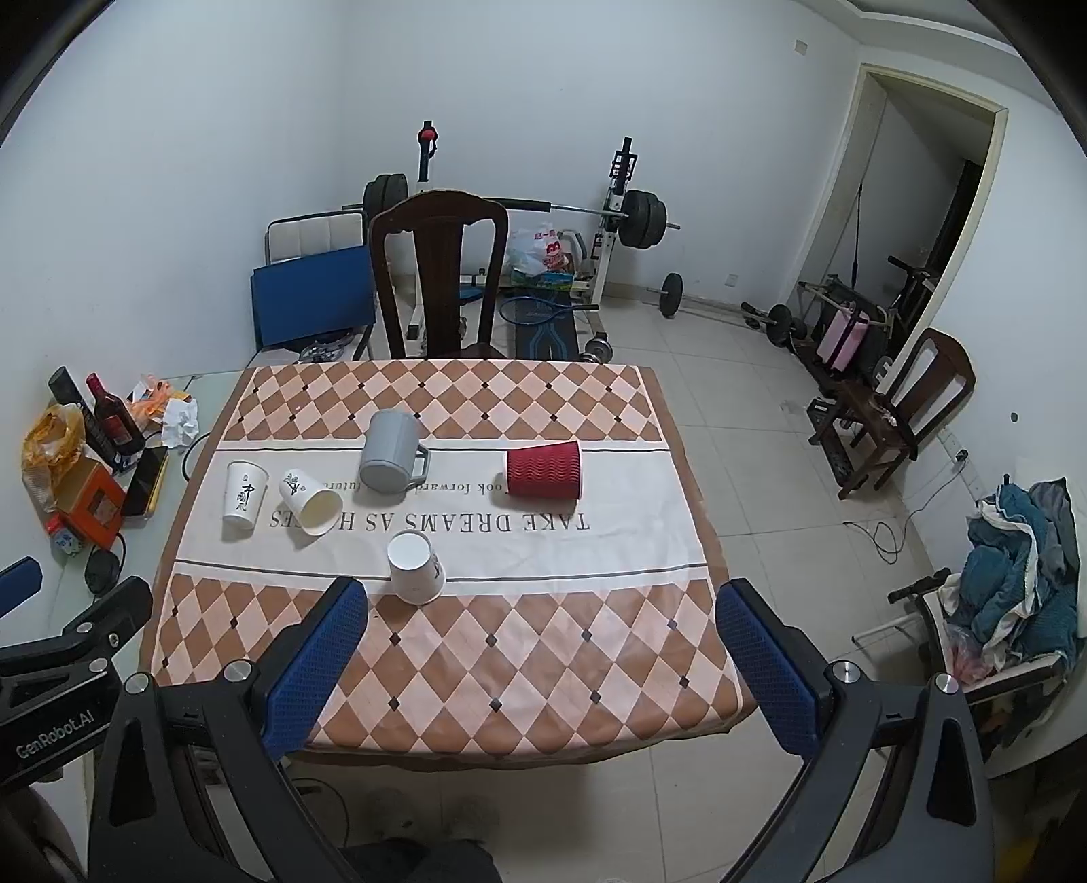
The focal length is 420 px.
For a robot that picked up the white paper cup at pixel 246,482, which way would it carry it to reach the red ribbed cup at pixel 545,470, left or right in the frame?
Right
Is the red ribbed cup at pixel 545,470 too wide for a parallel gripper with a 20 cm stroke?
No
